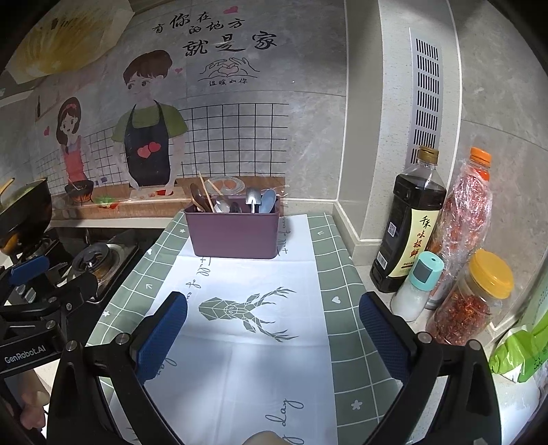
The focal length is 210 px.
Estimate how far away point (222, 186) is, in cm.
55.8
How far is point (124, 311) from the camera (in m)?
0.282
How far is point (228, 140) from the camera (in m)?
0.491
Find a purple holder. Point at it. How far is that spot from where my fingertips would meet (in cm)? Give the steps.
Where the fingertips would meet: at (274, 290), depth ≈ 12.9 cm
Purple holder: at (225, 235), depth ≈ 40.9 cm
Forward = object depth - fingertip depth = 40.9 - 12.9 = 28.0 cm
Right of the fingertips ≈ -9.5 cm
Down from the fingertips ≈ -3.0 cm
Straight-line distance = √(forward² + right² + down²) = √(28.0² + (-9.5)² + (-3.0)²) = 29.7 cm
